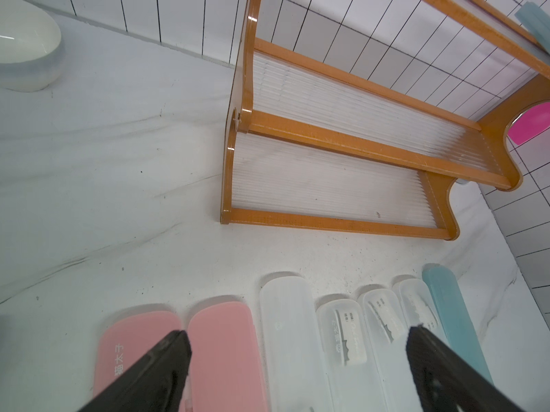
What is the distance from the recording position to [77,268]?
0.883 ft

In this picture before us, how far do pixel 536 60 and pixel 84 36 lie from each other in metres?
0.63

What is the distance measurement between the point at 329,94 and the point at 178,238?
10.93 inches

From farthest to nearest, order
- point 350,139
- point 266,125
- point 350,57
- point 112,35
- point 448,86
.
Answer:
point 448,86, point 350,57, point 112,35, point 350,139, point 266,125

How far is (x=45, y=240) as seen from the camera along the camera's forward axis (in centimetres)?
27.2

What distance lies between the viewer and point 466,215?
1.894 feet

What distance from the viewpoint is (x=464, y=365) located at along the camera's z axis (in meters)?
0.07

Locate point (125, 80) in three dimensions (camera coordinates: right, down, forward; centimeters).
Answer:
(-24.1, -19.2, 39.3)

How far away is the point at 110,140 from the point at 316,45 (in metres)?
0.43

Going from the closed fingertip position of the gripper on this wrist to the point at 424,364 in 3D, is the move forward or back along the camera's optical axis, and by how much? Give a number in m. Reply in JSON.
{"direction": "back", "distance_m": 0.019}

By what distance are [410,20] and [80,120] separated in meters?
0.62

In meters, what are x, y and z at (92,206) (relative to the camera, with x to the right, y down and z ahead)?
(-0.222, 0.001, 0.299)

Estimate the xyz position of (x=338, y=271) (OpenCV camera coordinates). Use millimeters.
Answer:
(108, 102, 378)

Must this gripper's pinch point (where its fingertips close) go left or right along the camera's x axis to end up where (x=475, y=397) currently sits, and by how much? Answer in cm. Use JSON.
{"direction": "right", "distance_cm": 4.4}

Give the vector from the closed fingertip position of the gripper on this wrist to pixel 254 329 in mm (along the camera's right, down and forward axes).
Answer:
(-31, 96, 200)

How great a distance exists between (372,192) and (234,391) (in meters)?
0.40

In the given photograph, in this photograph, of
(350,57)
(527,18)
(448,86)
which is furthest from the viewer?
(448,86)

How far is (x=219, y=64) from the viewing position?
0.49 m

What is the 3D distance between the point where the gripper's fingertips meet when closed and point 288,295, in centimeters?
23.8

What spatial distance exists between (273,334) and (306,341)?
49mm

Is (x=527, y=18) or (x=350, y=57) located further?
(x=350, y=57)

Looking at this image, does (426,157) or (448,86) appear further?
(448,86)

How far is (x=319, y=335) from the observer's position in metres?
0.32

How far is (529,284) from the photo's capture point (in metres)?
0.56

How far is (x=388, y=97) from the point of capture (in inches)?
14.25

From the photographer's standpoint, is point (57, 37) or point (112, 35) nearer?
point (57, 37)

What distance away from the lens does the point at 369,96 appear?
0.35 m
